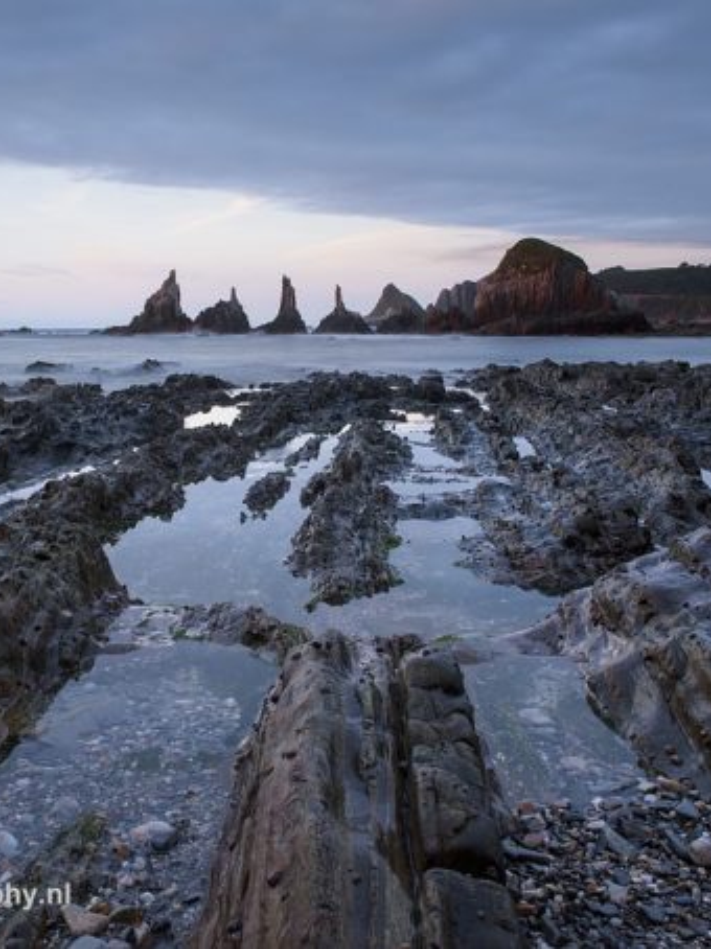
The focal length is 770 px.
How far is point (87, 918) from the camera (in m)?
4.605
